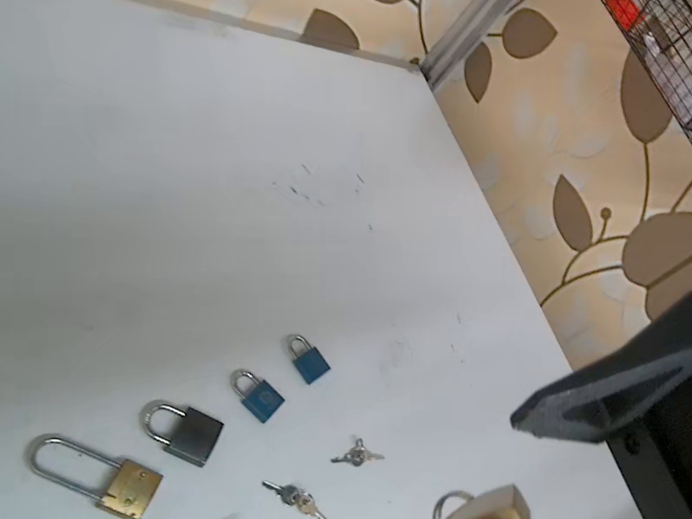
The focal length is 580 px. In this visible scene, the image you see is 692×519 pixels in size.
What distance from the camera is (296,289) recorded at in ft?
1.925

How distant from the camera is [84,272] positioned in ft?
1.643

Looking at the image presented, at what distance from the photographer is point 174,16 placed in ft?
2.293

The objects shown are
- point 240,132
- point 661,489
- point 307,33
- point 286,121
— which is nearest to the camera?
point 661,489

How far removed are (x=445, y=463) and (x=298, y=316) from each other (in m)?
0.195

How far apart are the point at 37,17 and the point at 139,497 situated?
405 millimetres

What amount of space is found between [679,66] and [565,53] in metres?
0.252

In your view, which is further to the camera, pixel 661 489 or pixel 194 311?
pixel 194 311

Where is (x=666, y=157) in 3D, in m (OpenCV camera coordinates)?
(0.421, -0.128, 0.689)

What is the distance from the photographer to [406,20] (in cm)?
87.5

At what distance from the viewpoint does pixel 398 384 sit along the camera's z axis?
0.586 m

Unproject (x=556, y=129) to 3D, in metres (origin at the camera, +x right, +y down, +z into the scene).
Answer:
(0.312, -0.183, 0.820)

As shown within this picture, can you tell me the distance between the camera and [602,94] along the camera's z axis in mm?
757

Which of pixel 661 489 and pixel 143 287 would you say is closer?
pixel 661 489

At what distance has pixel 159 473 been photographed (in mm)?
439

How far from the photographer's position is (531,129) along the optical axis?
2.802 ft

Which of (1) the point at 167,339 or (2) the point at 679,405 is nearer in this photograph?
(2) the point at 679,405

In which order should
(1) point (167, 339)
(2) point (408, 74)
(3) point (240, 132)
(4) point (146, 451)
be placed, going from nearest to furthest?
(4) point (146, 451) → (1) point (167, 339) → (3) point (240, 132) → (2) point (408, 74)

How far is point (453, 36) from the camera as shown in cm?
91.8

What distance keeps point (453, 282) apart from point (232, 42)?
362 millimetres

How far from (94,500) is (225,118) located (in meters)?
0.363

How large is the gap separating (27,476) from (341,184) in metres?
0.390

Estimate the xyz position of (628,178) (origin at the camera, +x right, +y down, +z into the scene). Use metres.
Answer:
(0.388, -0.106, 0.735)
